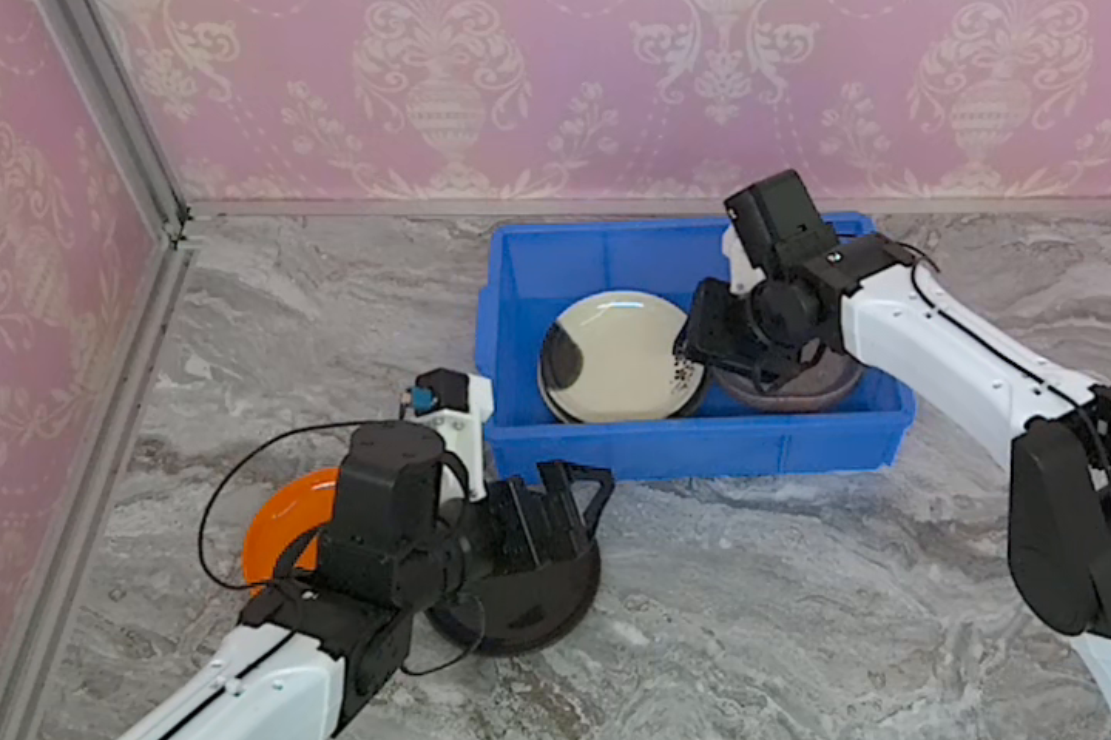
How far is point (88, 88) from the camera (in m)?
1.11
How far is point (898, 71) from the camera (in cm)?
113.5
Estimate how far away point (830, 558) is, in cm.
97.8
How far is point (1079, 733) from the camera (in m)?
0.88
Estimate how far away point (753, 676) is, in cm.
91.2
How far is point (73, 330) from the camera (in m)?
1.10
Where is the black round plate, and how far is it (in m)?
(497, 617), 0.919 m
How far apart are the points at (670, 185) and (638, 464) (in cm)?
35.8
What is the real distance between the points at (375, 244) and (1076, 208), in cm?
76.0
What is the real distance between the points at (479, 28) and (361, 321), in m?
0.31
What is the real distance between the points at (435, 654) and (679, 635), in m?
0.20
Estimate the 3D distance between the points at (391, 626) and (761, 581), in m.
0.39
